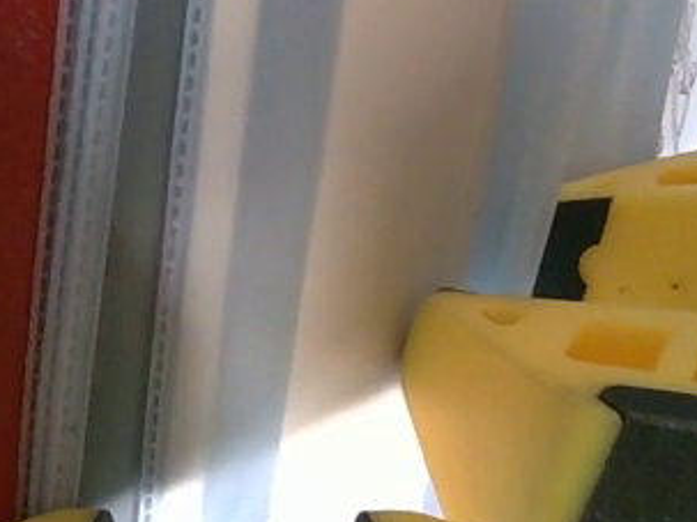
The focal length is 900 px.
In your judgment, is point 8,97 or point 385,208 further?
point 385,208

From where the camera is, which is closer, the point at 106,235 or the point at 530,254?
the point at 106,235

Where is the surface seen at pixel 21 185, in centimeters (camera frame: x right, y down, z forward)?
(-2.8, -0.6, 7.3)

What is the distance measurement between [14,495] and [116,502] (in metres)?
0.012

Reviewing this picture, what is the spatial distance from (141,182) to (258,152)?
1.5 centimetres

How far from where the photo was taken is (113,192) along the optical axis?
79 millimetres

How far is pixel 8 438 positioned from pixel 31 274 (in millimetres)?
16

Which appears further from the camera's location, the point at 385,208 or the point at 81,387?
the point at 385,208

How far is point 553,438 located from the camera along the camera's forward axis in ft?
0.310

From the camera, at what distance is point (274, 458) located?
0.112 m

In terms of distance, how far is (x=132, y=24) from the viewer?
0.075 m

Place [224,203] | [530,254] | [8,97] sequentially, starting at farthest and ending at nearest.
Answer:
[530,254] → [224,203] → [8,97]

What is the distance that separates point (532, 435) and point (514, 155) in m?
0.052

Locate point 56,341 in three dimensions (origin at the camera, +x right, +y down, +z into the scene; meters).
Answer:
(-0.027, 0.008, 0.081)

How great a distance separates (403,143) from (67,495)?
57 millimetres

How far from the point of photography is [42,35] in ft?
0.231

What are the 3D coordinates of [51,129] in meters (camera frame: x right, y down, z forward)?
(-0.025, -0.011, 0.074)

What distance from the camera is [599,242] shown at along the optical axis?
15.5 centimetres

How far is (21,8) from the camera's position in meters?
0.068

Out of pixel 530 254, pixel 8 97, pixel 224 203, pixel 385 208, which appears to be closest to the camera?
pixel 8 97

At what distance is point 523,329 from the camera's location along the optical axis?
0.109 m

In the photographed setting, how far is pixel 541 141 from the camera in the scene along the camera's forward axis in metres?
0.143

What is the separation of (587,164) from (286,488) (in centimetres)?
8.0
